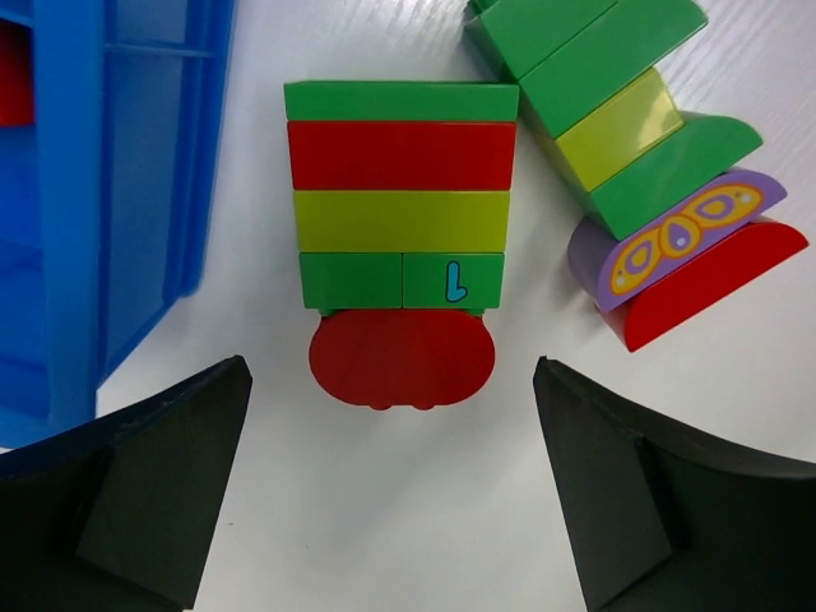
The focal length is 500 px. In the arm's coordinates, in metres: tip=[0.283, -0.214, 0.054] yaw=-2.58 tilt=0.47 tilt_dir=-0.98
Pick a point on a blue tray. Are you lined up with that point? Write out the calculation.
Blue tray: pixel (77, 191)
Going straight down, the gripper lands at: (392, 339)
Gap right in the image ≈ -0.056 m
Gap up in the image ≈ 0.060 m
Image right, in the arm's axes = (cos(yaw), sin(yaw)) = (cos(-2.58), sin(-2.58)) = (-0.846, -0.533)
Image up, in the arm's axes = (-sin(yaw), cos(yaw)) = (0.533, -0.846)
Move = gap right × image right + gap up × image up = -0.056 × (-0.846, -0.533) + 0.060 × (0.533, -0.846) = (0.079, -0.021) m
Target = tip + move = (0.283, -0.214) + (0.079, -0.021) = (0.362, -0.235) m
Length of the move = √(0.079² + (-0.021)²) = 0.082 m
Lined up (within 0.02 m)? 0.082 ≥ 0.02, so no
